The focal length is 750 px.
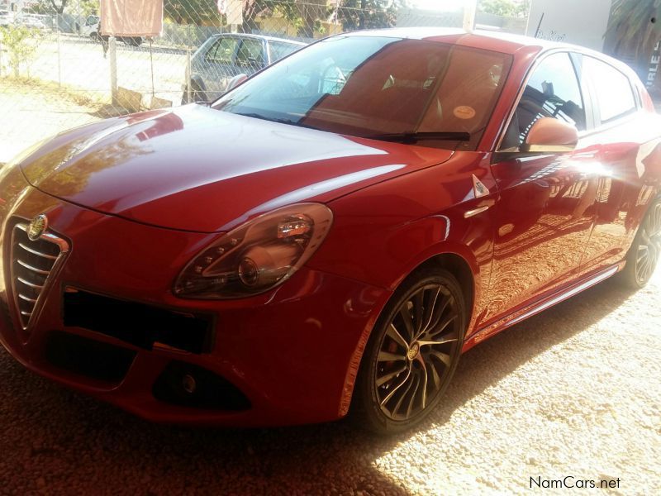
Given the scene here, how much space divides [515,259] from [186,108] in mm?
1745

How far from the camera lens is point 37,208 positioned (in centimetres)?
251

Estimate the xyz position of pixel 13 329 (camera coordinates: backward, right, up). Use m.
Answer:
(-2.56, -1.09, -0.28)

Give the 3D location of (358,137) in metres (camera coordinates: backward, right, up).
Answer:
(-3.11, 0.12, 0.46)

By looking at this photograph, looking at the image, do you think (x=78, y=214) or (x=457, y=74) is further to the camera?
(x=457, y=74)

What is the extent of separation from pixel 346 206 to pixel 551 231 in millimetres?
1414

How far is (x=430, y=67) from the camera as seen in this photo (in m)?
3.49

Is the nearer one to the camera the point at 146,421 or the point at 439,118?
the point at 146,421

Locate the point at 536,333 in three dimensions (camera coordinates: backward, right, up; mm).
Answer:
(-4211, 1160, -481)

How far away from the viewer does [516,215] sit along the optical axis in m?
3.15

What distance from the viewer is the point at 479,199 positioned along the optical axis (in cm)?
292

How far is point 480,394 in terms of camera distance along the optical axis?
337 centimetres

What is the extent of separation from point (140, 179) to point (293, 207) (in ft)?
1.86

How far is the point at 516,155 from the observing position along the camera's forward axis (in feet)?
10.6

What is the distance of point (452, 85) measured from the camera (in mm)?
3355

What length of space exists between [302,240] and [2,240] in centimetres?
109

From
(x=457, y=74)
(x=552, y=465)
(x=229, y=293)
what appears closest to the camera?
(x=229, y=293)

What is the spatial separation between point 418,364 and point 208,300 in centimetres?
104

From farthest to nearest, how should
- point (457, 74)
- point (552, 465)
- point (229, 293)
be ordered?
point (457, 74) > point (552, 465) > point (229, 293)

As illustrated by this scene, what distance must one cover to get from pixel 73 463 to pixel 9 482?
8.0 inches

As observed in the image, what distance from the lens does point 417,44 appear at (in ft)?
12.1

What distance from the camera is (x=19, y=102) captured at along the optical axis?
11438mm

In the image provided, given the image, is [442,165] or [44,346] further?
[442,165]
